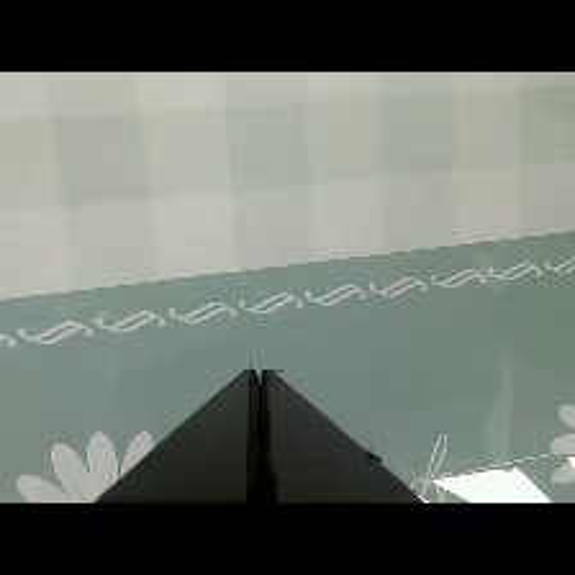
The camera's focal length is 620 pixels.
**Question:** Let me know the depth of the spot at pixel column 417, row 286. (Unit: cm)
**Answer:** 32.8 cm

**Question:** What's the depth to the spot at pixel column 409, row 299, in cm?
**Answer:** 32.9 cm

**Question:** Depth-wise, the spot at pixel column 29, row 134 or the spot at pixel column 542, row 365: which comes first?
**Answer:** The spot at pixel column 29, row 134

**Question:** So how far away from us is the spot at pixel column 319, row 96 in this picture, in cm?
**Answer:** 29.3 cm

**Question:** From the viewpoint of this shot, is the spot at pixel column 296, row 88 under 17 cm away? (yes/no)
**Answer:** No

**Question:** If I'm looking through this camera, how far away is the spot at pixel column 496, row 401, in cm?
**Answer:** 35.4 cm

